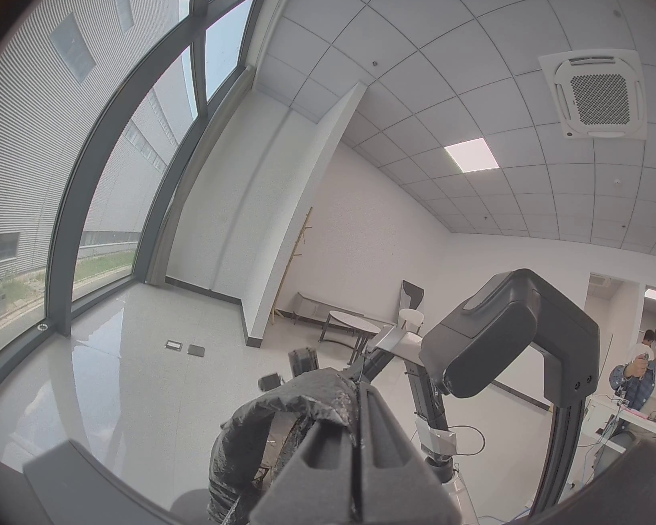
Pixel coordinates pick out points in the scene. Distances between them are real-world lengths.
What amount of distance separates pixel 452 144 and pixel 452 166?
459mm

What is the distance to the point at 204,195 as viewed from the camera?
2.418m

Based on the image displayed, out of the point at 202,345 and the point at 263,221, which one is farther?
the point at 263,221

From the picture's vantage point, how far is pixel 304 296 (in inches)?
116.85

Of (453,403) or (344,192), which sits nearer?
(453,403)

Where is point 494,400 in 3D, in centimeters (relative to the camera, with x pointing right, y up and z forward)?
(233.8, -195.2, 200.4)

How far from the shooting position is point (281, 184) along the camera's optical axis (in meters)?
2.822

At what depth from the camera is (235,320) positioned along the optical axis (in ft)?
7.234

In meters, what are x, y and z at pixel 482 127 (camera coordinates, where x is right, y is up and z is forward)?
(1.630, 1.518, 1.665)

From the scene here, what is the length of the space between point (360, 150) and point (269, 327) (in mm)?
3002

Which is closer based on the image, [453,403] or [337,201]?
[453,403]

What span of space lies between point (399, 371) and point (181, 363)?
2379mm

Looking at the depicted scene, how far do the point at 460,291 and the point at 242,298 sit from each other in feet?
13.609

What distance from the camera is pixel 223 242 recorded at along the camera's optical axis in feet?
8.615

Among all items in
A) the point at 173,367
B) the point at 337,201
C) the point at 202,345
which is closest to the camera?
the point at 173,367

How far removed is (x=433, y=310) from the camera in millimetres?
4254

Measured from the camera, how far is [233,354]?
1485mm

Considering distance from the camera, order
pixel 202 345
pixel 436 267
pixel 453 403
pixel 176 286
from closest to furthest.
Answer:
pixel 202 345, pixel 453 403, pixel 176 286, pixel 436 267

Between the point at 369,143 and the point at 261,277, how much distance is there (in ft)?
8.254

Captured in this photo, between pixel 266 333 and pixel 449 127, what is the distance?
123.70 inches

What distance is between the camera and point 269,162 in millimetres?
2718

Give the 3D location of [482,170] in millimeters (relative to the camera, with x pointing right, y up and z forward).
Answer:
(2077, 1315, 2271)

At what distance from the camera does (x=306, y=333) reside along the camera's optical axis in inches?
107.19
